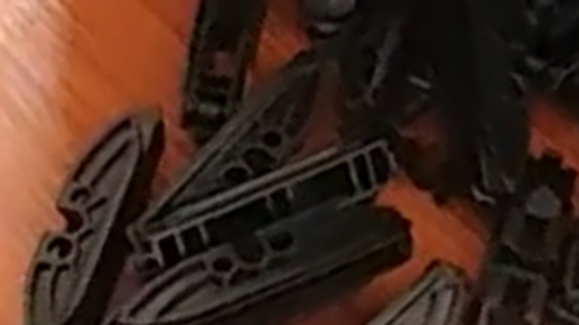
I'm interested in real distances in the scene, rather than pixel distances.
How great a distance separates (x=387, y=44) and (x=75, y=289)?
0.115 metres

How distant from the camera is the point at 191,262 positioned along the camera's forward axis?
0.351 meters

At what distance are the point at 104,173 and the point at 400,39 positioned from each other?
0.094 meters

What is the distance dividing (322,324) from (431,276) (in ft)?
0.103

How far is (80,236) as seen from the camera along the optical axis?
0.372m

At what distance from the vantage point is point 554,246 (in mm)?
378

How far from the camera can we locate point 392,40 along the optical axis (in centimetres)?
41.2

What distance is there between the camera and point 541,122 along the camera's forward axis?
1.338ft

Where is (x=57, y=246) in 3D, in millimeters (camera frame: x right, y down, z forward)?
(-60, 21, 371)

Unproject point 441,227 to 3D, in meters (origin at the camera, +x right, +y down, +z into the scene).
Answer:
(0.042, 0.018, 0.397)

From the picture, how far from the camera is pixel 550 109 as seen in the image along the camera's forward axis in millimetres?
412

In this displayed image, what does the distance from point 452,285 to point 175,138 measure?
87mm

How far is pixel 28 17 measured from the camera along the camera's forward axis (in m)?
0.428

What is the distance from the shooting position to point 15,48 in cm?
42.2

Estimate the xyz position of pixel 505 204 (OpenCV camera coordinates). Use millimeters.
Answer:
(58, 11, 386)

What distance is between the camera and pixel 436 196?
1.317ft
